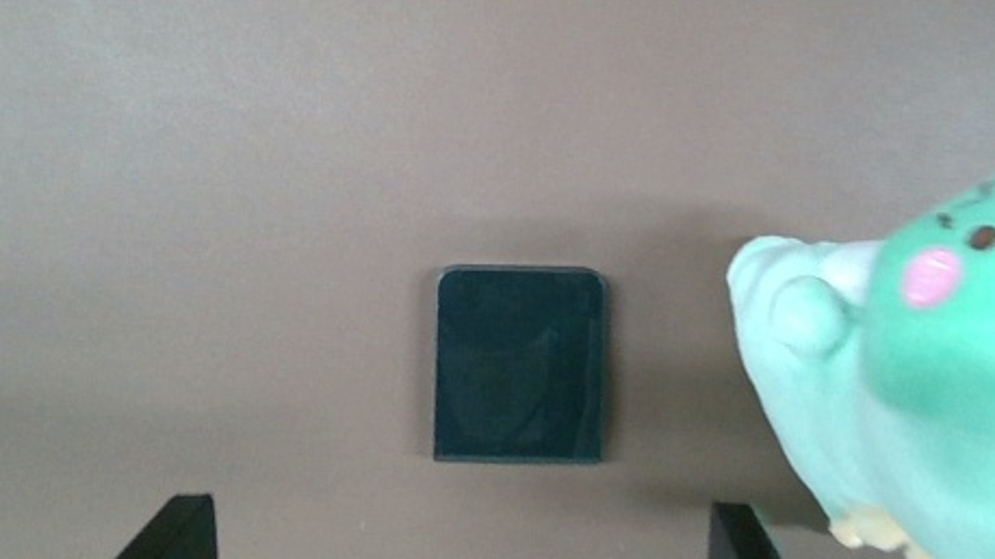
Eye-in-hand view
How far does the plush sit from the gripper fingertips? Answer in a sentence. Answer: The plush is 5.3 inches away.
